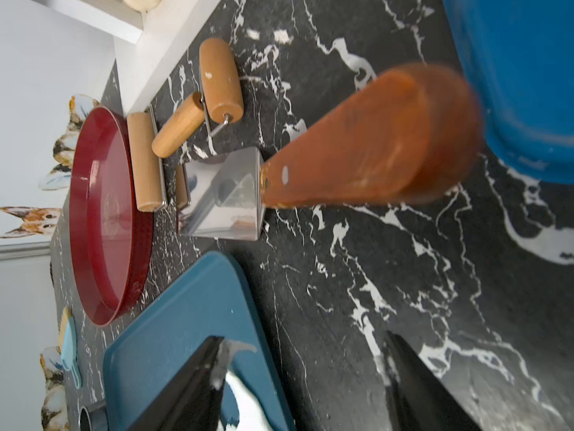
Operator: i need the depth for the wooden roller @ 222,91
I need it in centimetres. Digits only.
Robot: 20.4
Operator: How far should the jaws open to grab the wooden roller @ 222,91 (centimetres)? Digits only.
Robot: 2.9
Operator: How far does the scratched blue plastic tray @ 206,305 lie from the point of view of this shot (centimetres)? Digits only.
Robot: 24.9
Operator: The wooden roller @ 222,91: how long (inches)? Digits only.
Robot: 2.4
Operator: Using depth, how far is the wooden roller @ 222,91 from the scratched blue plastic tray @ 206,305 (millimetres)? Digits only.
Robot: 179
